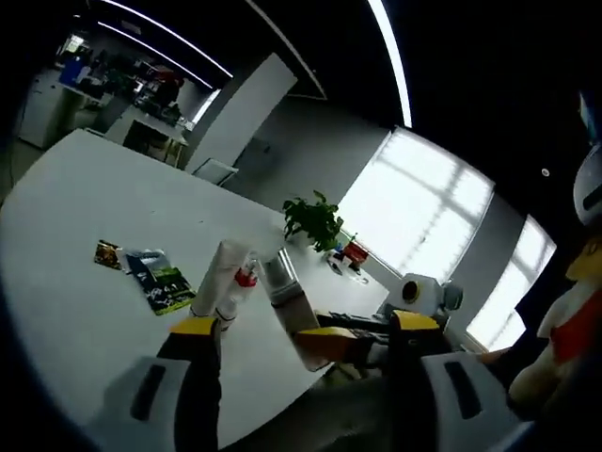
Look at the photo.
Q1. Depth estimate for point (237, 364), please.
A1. 0.27 m

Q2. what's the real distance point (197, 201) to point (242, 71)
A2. 2.92 m

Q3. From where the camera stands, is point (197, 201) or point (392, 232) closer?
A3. Point (197, 201)

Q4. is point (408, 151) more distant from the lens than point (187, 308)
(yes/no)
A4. Yes

